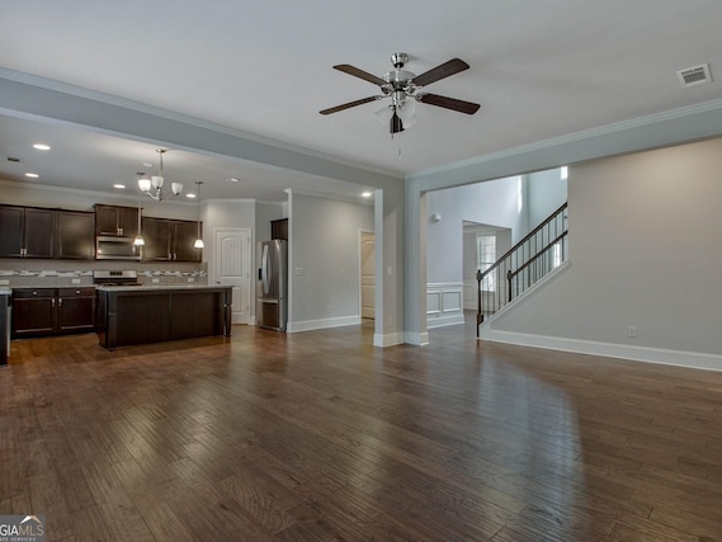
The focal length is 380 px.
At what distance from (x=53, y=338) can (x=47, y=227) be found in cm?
198

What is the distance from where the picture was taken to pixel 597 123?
13.1ft

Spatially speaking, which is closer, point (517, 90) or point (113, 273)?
point (517, 90)

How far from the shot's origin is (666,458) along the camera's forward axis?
2252 millimetres

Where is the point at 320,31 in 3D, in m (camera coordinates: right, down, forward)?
(-0.26, -1.58, 2.51)

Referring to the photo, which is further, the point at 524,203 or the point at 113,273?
the point at 524,203

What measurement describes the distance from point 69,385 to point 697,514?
495 centimetres

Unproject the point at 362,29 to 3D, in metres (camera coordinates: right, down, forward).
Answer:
(0.01, -1.57, 2.48)

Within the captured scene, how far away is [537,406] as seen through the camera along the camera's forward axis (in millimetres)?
3161

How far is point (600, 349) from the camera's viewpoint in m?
5.11

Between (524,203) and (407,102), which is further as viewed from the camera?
(524,203)

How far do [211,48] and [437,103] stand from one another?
168cm

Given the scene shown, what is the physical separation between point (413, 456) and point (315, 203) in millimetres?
6187

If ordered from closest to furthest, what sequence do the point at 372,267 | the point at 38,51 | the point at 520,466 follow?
the point at 520,466
the point at 38,51
the point at 372,267

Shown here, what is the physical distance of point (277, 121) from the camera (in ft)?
13.2

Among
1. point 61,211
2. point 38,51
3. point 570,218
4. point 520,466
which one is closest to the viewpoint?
point 520,466

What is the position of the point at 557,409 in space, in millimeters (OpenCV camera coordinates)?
(1625, 1141, 3096)

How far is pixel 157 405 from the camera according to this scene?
3275mm

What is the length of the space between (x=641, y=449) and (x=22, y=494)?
138 inches

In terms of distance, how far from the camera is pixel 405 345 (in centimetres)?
592

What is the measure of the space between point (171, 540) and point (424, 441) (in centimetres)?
153

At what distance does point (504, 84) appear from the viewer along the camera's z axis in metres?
3.17

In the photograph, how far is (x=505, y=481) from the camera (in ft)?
6.64
